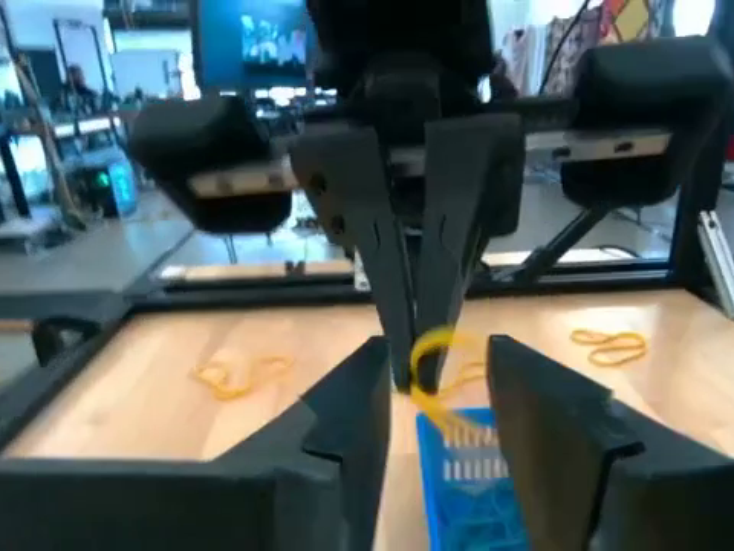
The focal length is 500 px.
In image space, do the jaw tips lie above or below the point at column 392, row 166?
below

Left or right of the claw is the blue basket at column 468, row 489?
right

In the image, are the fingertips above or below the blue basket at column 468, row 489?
above

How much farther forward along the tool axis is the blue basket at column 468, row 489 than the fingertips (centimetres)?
16.8 cm

